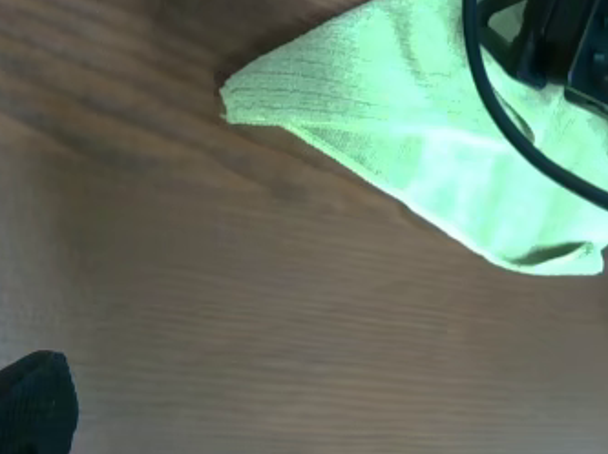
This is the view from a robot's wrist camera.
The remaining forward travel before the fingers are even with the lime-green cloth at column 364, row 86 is 8.7 in.
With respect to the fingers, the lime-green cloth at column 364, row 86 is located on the right.
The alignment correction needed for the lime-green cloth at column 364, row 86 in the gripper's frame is 0.6 in to the right and 1.0 in down.
